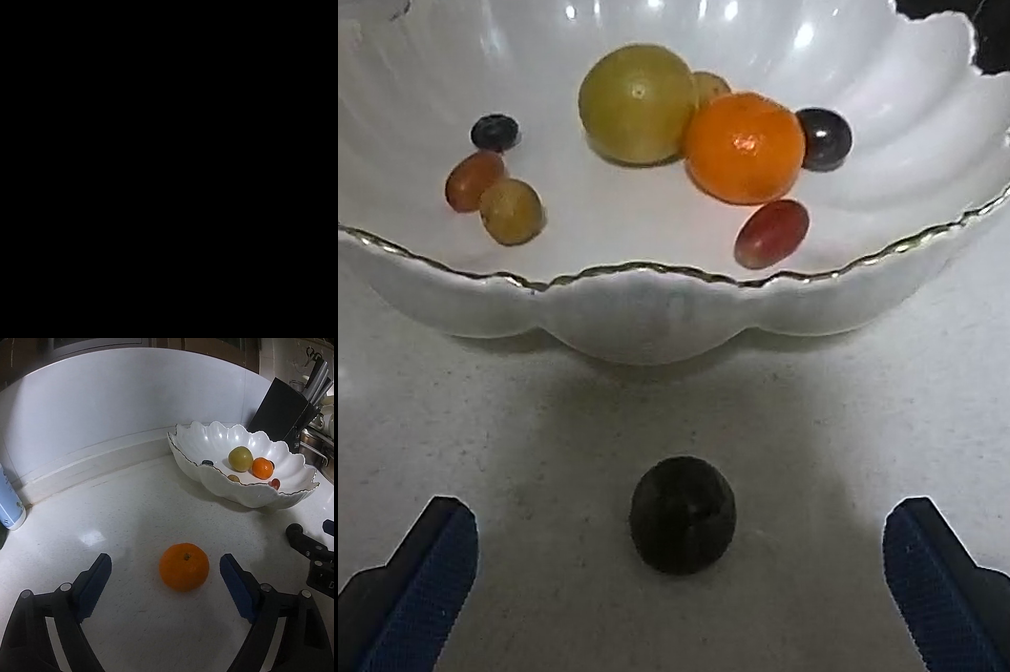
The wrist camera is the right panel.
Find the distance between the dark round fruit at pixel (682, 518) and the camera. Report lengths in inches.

Approx. 5.6 inches

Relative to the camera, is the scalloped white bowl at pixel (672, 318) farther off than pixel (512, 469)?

No

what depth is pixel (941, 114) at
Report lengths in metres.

Approx. 0.237 metres

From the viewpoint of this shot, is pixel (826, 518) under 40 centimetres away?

Yes

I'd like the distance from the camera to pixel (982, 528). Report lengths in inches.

Approx. 6.3 inches

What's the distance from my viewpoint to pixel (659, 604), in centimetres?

Approx. 14.8 centimetres

